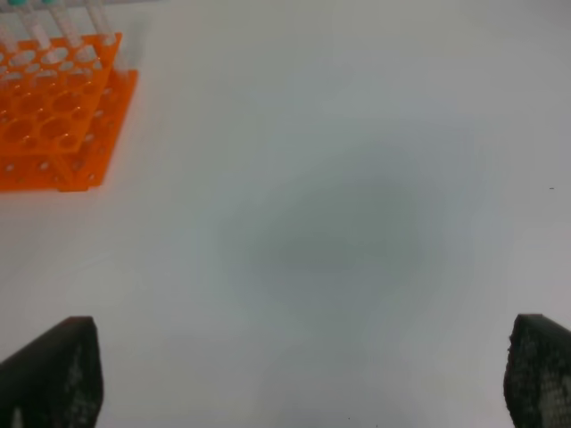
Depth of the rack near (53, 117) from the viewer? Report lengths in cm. About 49.6 cm.
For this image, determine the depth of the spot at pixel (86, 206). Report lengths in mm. About 504 mm.
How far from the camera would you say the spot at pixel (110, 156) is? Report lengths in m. About 0.541 m.
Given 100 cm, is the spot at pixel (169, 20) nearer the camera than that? Yes.
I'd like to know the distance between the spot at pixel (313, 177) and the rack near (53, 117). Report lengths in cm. About 24.1 cm.
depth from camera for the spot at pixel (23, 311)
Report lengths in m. About 0.438 m.
